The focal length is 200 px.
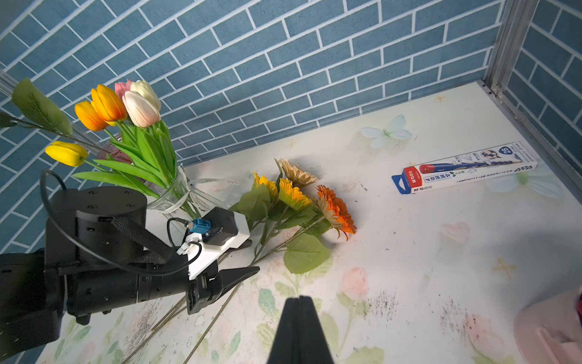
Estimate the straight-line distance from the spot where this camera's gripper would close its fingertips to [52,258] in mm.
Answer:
222

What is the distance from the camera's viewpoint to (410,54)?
457mm

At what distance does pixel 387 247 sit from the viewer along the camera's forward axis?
353 mm

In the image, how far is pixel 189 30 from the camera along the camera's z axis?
18.05 inches

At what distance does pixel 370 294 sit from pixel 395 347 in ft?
0.219

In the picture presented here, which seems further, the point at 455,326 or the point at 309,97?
the point at 309,97

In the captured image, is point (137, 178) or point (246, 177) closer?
point (137, 178)

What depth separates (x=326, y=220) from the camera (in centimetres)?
39.8

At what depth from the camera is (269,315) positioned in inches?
14.25

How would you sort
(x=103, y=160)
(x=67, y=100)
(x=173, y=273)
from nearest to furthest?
(x=173, y=273)
(x=103, y=160)
(x=67, y=100)

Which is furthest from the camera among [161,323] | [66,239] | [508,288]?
[161,323]

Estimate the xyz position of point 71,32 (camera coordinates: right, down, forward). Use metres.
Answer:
(-0.509, -0.332, 0.467)

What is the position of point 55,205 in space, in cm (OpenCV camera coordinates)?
(-21.2, 1.3, 18.1)

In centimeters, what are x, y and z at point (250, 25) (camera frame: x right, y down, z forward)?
(-9.5, -33.6, 45.1)

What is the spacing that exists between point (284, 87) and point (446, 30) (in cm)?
36.4

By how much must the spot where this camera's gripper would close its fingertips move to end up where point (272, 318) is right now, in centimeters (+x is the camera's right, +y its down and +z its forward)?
(-3.9, 16.0, 26.3)

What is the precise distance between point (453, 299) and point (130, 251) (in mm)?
406

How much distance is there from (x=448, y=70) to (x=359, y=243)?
0.432 m

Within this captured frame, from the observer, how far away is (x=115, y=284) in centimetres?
20.9

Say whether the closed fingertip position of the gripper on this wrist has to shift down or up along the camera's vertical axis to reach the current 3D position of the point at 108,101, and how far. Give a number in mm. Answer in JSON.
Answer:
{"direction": "up", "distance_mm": 170}

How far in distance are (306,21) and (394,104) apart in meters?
0.295

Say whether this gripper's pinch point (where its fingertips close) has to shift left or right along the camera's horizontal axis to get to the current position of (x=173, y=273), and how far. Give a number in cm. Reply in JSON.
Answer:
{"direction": "left", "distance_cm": 14.8}

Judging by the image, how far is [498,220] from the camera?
0.316 metres

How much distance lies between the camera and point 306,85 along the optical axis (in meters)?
0.541

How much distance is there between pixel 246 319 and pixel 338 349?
6.63 inches

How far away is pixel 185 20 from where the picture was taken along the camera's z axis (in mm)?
445

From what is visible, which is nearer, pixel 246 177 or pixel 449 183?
pixel 449 183
